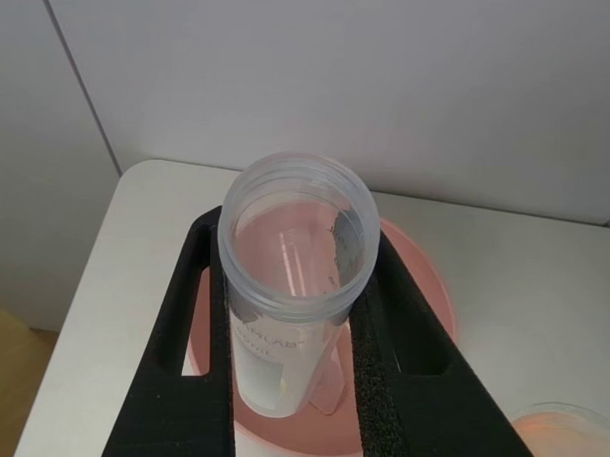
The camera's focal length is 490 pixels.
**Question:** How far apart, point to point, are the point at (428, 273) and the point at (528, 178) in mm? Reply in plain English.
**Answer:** A string stretched from the point at (428, 273) to the point at (528, 178) would measure 132 mm.

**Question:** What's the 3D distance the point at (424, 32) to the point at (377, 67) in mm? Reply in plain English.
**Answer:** The real-world distance between the point at (424, 32) and the point at (377, 67) is approximately 33 mm.

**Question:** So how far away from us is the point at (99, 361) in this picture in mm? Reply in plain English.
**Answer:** From the look of it, the point at (99, 361) is 326 mm from the camera.

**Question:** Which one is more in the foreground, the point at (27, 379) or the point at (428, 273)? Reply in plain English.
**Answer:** Measured from the camera, the closer of the point at (27, 379) and the point at (428, 273) is the point at (428, 273).

